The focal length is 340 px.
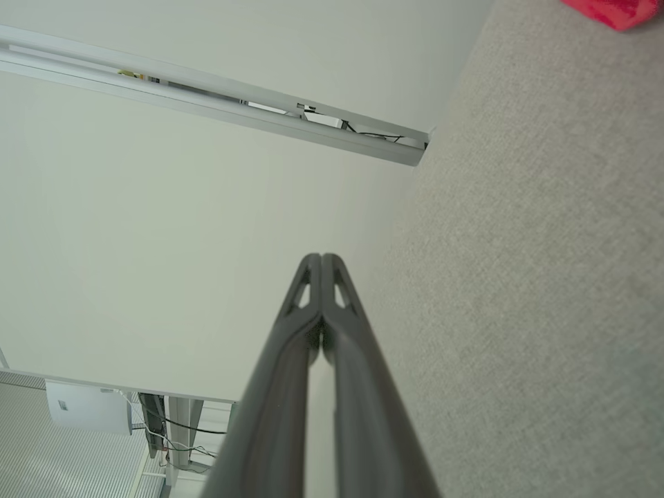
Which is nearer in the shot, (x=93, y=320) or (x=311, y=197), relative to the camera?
(x=311, y=197)

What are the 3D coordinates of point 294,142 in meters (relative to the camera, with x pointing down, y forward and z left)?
(-0.207, 0.653, 0.071)

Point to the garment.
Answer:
(615,11)

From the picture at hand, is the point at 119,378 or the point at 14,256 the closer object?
the point at 14,256

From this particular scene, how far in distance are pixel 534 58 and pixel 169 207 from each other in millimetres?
711

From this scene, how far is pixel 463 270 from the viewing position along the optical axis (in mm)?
234

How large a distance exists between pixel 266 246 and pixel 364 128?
1.144 feet

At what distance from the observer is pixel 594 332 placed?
0.455 feet

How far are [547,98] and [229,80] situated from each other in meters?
0.54

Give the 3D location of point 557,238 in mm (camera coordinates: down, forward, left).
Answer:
(-5, 164, -108)

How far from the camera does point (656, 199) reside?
0.12 m

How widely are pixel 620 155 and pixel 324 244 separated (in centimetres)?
67.4

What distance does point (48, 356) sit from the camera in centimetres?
102.3

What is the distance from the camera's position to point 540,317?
0.17 m

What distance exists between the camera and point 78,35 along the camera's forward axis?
53.4 centimetres

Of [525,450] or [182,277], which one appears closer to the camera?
[525,450]

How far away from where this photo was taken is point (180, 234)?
30.56 inches

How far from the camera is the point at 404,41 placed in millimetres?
552
